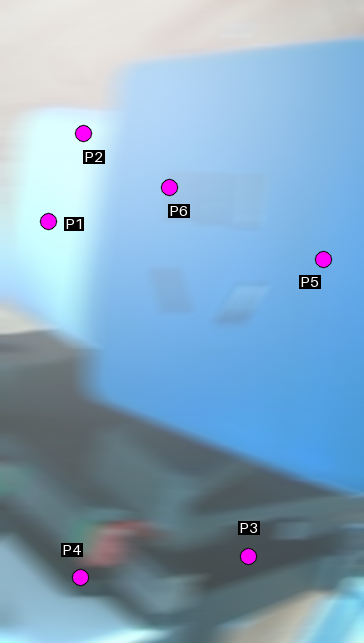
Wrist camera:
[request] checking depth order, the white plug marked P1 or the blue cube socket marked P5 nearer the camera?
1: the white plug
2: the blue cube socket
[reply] 2
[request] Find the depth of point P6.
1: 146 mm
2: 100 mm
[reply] 2
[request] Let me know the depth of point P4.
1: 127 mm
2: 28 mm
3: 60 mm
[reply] 1
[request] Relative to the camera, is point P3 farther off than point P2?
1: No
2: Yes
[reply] 2
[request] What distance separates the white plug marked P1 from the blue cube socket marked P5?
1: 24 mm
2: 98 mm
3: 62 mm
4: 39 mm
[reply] 3
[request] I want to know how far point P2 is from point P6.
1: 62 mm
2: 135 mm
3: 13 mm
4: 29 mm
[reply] 4
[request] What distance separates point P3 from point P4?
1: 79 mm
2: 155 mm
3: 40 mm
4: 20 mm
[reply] 3
